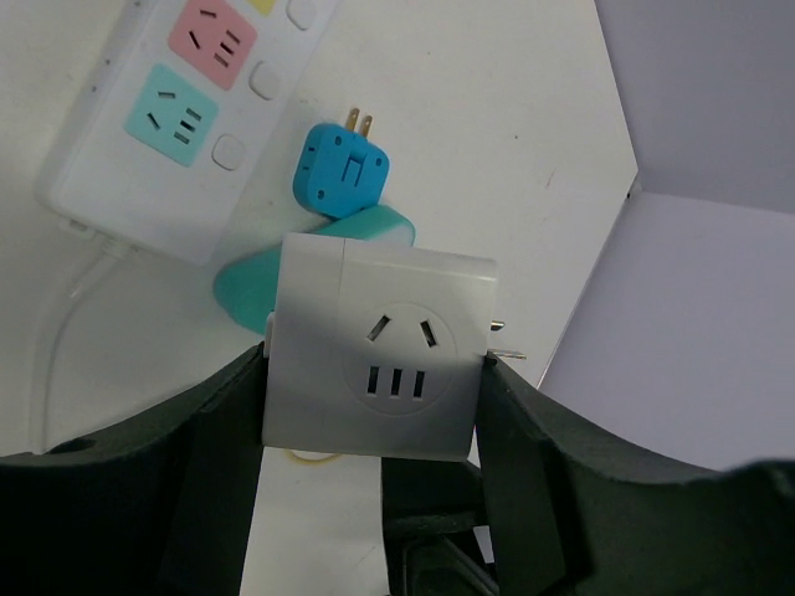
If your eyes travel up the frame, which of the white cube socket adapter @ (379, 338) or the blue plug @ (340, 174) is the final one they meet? the blue plug
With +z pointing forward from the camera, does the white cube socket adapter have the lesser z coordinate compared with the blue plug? yes
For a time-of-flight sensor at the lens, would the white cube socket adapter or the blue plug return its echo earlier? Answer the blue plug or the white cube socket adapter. the white cube socket adapter
